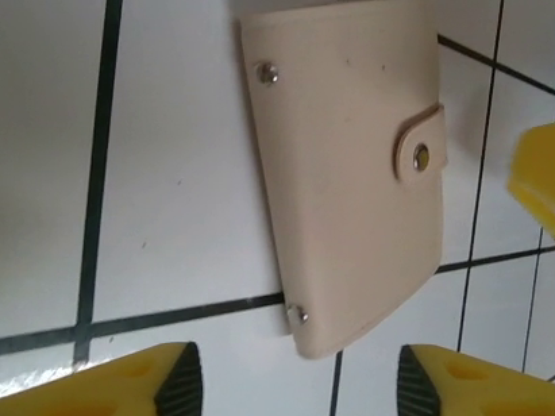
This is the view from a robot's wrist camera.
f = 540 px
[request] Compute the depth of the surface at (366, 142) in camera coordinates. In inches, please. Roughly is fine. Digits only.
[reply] 6
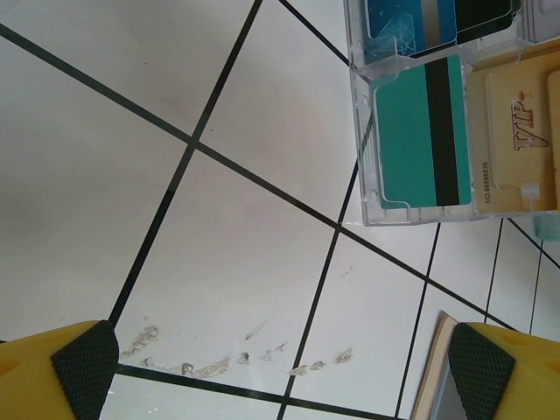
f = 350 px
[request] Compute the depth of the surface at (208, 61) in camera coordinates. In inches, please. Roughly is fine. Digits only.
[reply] 6
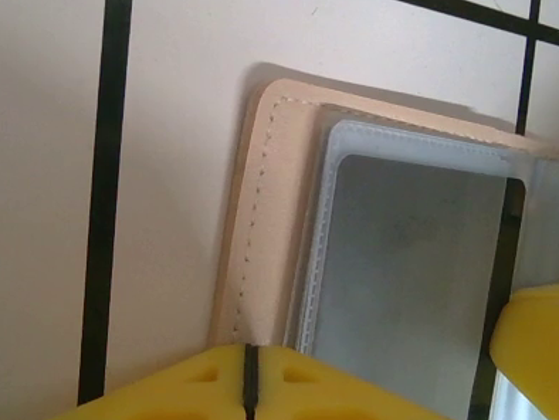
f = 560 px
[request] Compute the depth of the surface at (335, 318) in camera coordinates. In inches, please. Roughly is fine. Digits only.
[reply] 4
